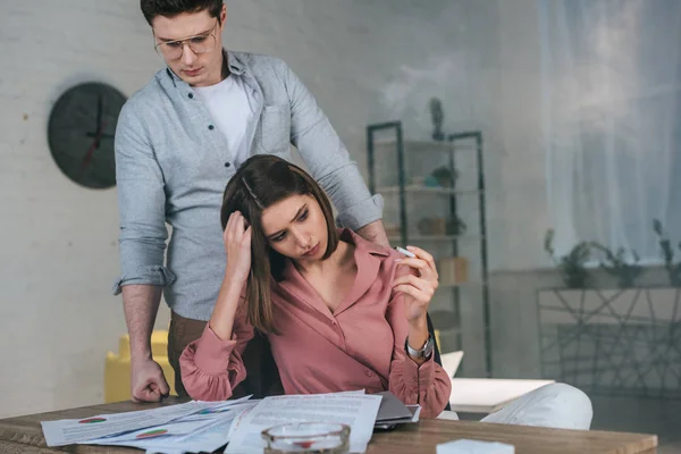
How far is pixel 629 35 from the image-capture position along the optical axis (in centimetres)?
523

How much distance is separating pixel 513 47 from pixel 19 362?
3589 millimetres

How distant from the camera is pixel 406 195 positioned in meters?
6.14

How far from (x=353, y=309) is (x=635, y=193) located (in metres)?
3.77

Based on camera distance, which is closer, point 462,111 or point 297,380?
point 297,380

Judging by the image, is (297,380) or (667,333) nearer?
(297,380)

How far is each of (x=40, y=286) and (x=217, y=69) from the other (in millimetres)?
3155

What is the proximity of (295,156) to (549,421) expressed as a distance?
4956 mm

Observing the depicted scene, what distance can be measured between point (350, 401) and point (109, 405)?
0.67 meters

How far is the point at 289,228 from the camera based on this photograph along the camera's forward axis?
1888 millimetres

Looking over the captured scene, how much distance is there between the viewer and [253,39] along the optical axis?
5.99 meters

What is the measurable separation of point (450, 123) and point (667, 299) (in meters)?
1.85

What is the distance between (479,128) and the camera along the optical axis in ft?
19.2

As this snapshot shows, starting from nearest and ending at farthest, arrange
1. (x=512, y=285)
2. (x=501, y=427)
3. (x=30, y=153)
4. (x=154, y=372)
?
1. (x=501, y=427)
2. (x=154, y=372)
3. (x=30, y=153)
4. (x=512, y=285)

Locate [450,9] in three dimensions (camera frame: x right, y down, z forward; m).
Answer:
(0.75, -1.49, 6.05)

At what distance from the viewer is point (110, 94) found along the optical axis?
5.19 m

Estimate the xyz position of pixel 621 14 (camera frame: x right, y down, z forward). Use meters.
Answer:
(1.69, -1.28, 5.28)

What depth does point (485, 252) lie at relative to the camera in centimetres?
589

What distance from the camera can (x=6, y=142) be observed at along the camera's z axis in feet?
15.7

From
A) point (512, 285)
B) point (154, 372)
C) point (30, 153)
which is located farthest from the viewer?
point (512, 285)

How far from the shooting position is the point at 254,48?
19.7 ft

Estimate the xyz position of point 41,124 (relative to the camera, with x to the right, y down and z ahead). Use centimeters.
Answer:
(-168, -58, 493)

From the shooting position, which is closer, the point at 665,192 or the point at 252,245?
the point at 252,245
